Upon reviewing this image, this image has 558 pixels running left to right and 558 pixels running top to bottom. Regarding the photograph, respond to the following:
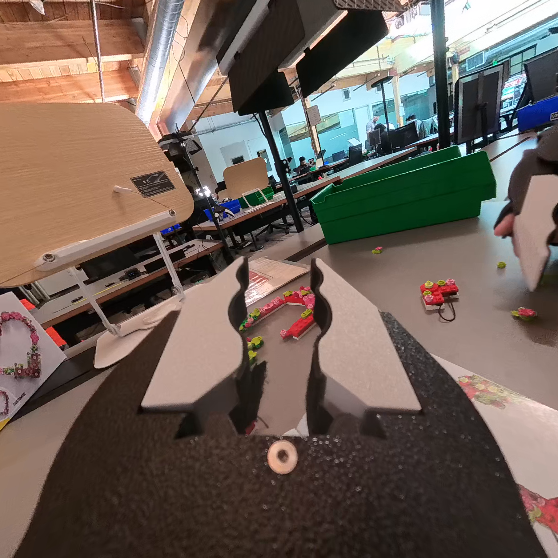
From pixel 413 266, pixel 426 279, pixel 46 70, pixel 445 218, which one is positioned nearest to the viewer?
pixel 426 279

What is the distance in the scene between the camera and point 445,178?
402mm

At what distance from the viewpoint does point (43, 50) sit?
122.76 inches

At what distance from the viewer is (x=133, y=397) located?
0.06 metres

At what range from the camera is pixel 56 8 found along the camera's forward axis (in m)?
2.98

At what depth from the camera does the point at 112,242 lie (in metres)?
0.38

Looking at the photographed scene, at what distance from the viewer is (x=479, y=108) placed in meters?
1.36

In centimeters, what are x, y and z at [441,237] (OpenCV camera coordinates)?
(25.8, -6.6, 39.6)

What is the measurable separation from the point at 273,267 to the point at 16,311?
42.5 cm

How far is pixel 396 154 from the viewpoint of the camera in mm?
2622

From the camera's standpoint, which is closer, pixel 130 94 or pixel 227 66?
pixel 227 66

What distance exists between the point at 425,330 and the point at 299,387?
0.13m

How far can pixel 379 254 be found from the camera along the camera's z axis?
0.41 metres

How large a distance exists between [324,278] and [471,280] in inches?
9.68

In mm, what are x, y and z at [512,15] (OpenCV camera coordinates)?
(4148, -4659, 4515)

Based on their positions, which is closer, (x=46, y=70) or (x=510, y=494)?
(x=510, y=494)

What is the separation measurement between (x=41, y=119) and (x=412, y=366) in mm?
560

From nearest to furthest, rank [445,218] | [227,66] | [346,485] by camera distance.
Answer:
[346,485] → [445,218] → [227,66]

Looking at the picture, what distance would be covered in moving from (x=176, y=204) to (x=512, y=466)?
21.09 inches

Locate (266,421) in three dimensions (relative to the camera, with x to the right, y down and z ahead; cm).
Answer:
(-0.9, 11.3, 19.3)

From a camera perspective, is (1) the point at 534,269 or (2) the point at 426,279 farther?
(2) the point at 426,279

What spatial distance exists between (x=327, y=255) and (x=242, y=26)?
1.385 ft

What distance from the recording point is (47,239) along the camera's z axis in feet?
1.12
